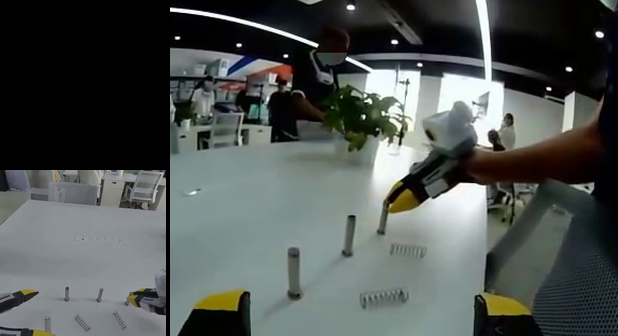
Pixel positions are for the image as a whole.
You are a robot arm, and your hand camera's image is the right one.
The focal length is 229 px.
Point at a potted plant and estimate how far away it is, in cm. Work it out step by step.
Location: (360, 118)
Edge pixels: (342, 137), (386, 97)
Apparent size = sqrt((386 - 342)**2 + (137 - 97)**2) = 59 px
Actual size ~ 23.8 cm
Depth = focal length * actual size / apparent size = 229 * 23.8 / 59 = 92.4 cm
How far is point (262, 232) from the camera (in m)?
0.332
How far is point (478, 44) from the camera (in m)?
3.405
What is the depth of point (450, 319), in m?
0.209
